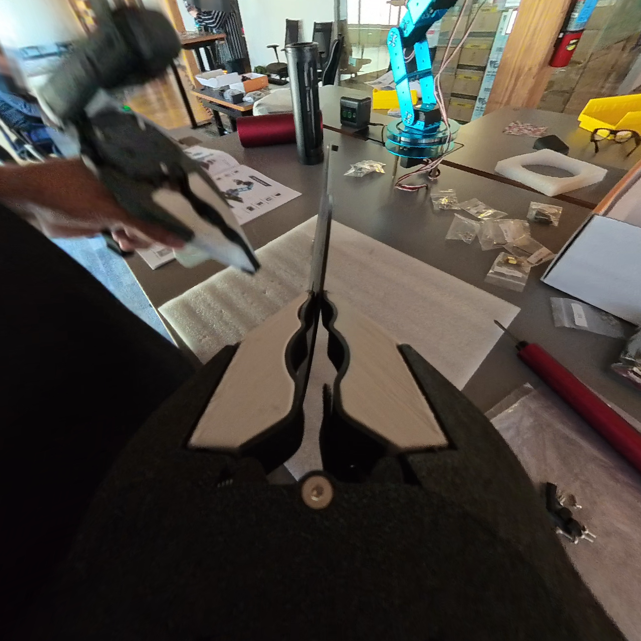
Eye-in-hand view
[request] Out of point (x=158, y=131) and point (x=402, y=355), which one is the farther away?
[reply] point (x=158, y=131)
[request] Looking at this photo, what's the depth of point (x=119, y=401)?
[reply] 0.185 metres
[request] What is the distance between the camera and point (x=216, y=118)?
[reply] 3.289 metres
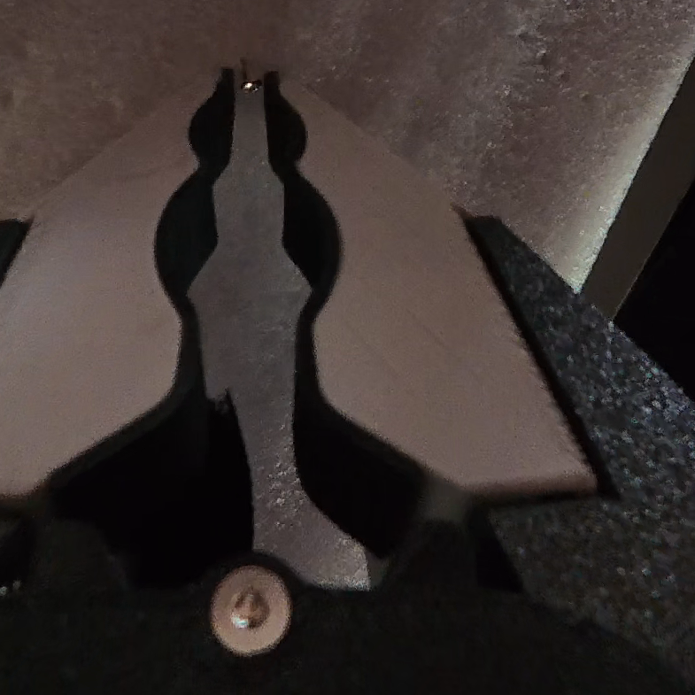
[request] Out of point (x=411, y=458) and point (x=671, y=190), which one is the farther away?
[reply] point (x=671, y=190)
[request] Looking at this photo, what's the depth of point (x=449, y=247)?
[reply] 0.093 metres
[request] What is the distance between the camera and point (x=644, y=491)?
[reply] 0.073 metres
